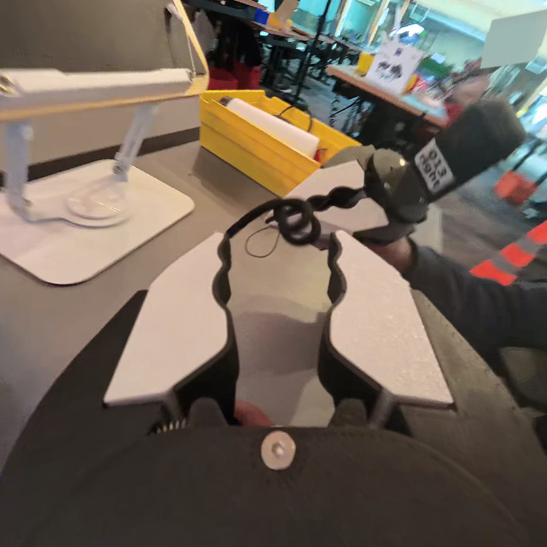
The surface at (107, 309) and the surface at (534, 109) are 697.9 cm apart.
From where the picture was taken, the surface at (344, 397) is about 7.3 cm away.
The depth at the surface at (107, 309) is 28.8 cm.
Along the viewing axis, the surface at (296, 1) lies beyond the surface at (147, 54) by 256.0 cm.
